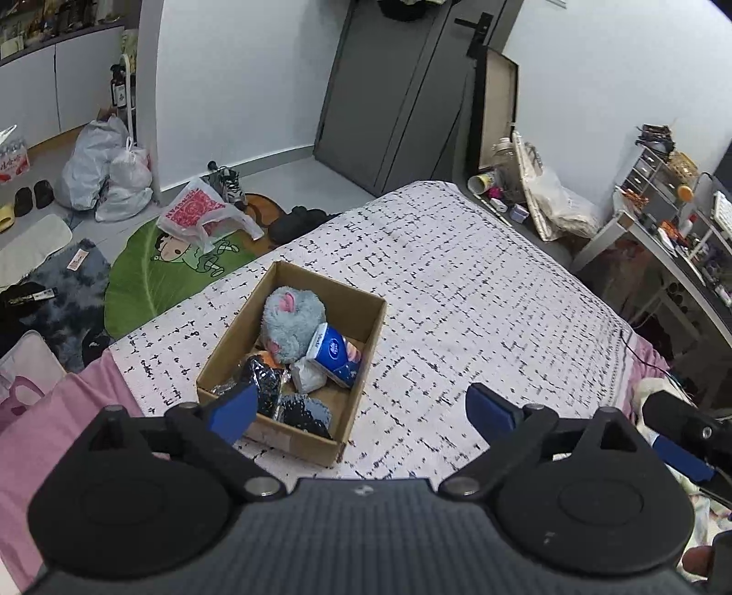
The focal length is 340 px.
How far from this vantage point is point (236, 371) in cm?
39.0

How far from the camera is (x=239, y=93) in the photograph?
3.797 ft

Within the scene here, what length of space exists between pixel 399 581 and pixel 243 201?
1.42m

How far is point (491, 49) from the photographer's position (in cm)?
74.6

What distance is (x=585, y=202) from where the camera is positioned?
3.061 ft

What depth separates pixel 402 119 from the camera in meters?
1.37

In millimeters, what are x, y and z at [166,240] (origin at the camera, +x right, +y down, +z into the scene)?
(-730, -241, 1101)

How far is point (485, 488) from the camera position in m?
0.06

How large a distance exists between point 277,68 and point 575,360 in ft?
5.02

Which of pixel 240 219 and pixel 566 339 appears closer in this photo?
pixel 566 339

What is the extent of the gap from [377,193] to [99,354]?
141.6 centimetres

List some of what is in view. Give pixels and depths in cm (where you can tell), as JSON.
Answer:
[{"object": "white wad", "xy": [309, 376], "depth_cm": 39.5}, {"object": "cluttered desk", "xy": [677, 238]}, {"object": "grey door", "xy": [403, 92], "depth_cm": 129.6}, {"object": "green leaf rug", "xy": [151, 275], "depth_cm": 99.1}, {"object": "grey plush toy", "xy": [293, 321], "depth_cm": 39.5}, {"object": "open cardboard box", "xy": [366, 348]}]

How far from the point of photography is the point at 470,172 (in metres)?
0.97

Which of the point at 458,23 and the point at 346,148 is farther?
the point at 346,148

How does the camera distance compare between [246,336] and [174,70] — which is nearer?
[246,336]

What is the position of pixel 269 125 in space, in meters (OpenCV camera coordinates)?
(-0.444, -0.855, 1.419)

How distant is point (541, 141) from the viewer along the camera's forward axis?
3.431 ft

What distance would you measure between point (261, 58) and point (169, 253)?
885mm
